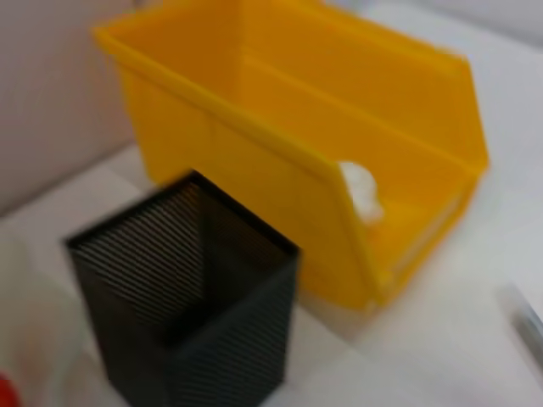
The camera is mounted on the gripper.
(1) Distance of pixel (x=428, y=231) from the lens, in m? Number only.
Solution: 0.320
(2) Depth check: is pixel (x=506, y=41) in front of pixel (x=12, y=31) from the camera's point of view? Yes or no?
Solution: No.
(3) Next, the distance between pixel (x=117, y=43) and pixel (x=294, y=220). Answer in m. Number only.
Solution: 0.143
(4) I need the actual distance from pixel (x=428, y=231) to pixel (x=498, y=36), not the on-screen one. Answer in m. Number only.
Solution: 0.370
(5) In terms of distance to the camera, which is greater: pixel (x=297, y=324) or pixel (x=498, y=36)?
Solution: pixel (x=498, y=36)
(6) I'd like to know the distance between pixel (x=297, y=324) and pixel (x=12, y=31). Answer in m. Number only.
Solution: 0.251
